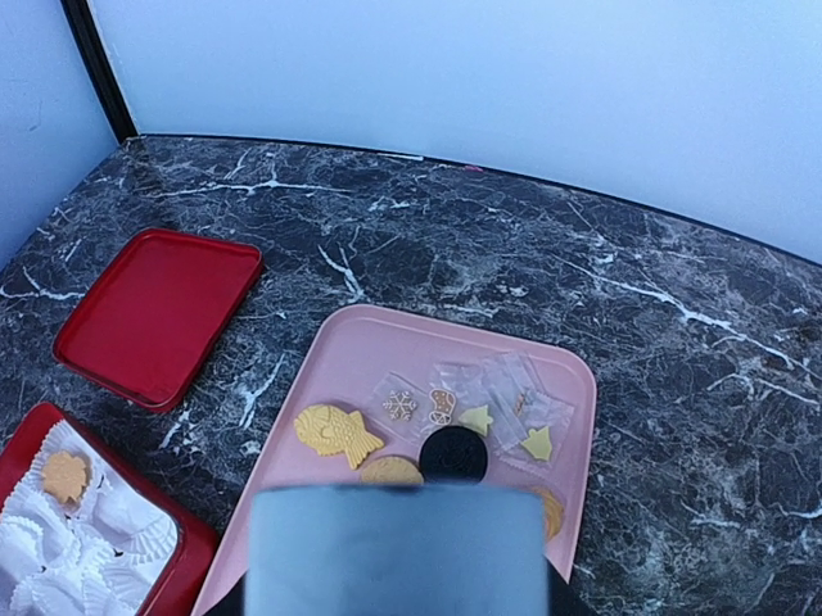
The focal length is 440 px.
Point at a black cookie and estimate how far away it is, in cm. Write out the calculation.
Position in the image: (452, 454)
Edge pixels: (420, 454), (487, 454)
Apparent size = 487 - 420 = 67 px
Real size ≈ 4.5 cm
Depth = focal length * real size / apparent size = 440 * 4.5 / 67 = 29.6 cm
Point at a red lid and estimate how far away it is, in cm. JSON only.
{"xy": [144, 330], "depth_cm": 36.7}
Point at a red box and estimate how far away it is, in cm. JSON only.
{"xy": [172, 596], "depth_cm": 20.3}
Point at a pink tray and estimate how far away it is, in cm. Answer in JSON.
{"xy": [364, 343], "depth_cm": 34.8}
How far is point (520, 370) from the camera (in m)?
0.321
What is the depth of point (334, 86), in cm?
49.3
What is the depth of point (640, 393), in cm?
31.4
